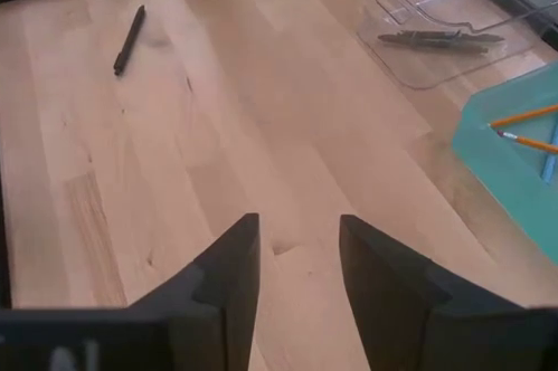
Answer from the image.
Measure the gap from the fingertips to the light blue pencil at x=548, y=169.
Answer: Distance is 0.407 meters.
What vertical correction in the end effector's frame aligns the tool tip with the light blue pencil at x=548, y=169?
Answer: Move 0.083 meters down.
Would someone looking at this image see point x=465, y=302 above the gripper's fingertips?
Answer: No.
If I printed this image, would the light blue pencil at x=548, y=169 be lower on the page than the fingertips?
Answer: No.
